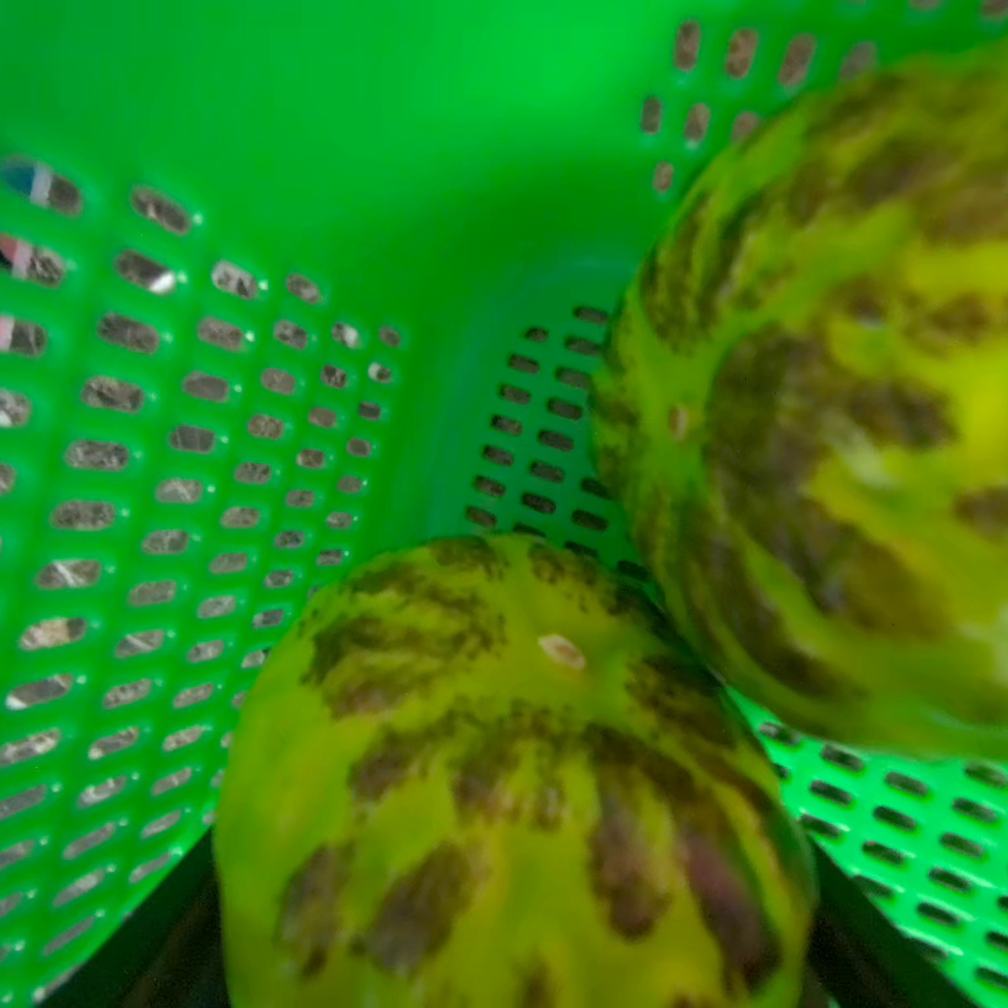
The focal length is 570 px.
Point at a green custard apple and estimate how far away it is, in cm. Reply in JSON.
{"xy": [502, 824], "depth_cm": 4.9}
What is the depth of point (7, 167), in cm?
5.3
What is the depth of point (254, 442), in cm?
9.1
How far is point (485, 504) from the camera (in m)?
0.12
